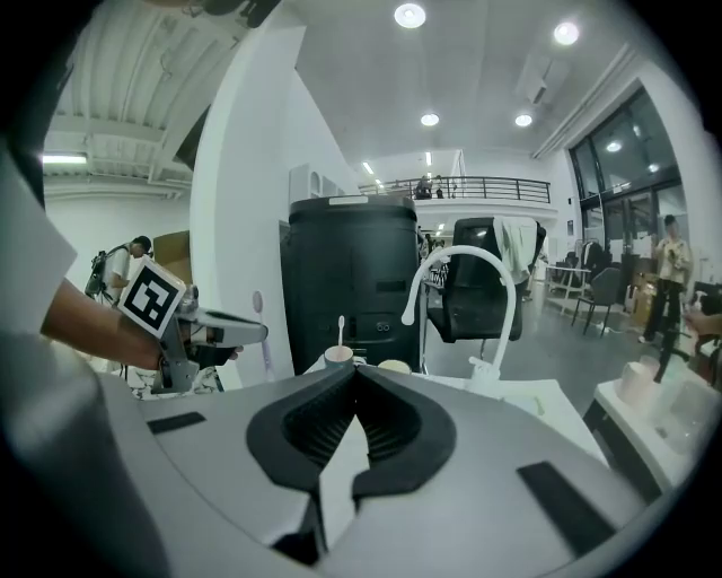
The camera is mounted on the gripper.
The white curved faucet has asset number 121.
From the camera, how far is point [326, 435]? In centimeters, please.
Approx. 7 centimetres
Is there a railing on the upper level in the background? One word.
Yes
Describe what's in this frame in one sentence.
A gripper's dark jaws point at a small table with a toothbrush in a cup and a white curved faucet, while another hand-held gripper with a square black-and-white marker holds a toothbrush at left, in a large white room with people in the background.
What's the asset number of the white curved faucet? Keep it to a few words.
Asset number 121
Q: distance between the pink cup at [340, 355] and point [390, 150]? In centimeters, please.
Approx. 642 centimetres
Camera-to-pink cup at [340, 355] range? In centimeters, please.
Approx. 41 centimetres
